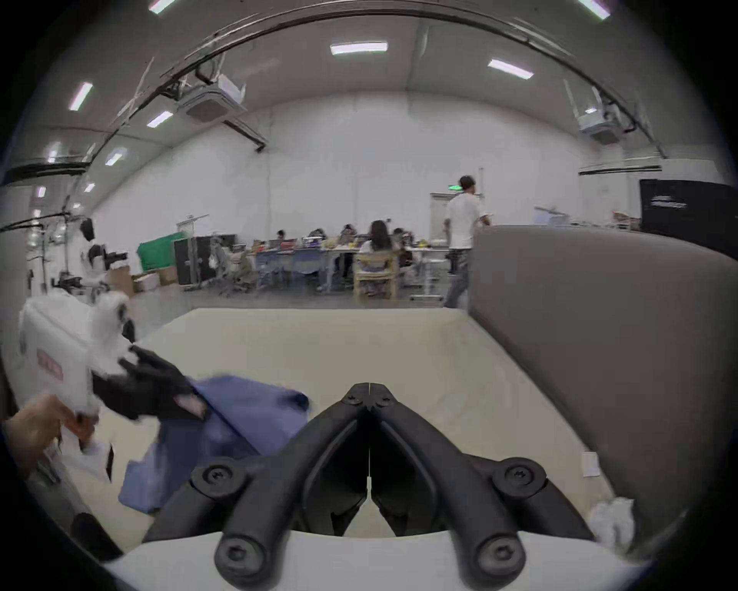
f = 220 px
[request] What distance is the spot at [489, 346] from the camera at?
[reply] about 33.4 in
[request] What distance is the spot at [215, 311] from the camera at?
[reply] about 54.2 in
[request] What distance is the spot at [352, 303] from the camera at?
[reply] about 128.7 in
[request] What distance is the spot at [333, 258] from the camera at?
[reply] about 147.3 in
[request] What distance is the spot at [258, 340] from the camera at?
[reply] about 37.6 in
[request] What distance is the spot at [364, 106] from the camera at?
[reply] about 193.4 in
